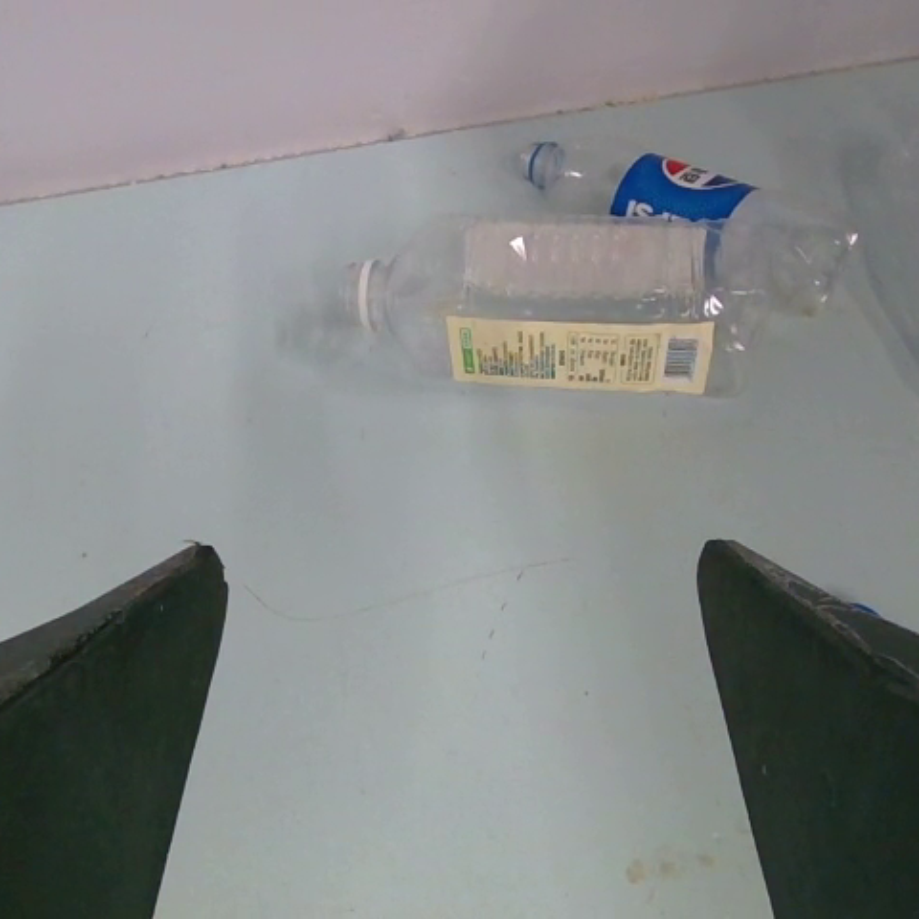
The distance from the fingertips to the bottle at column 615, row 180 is 17.7 inches.
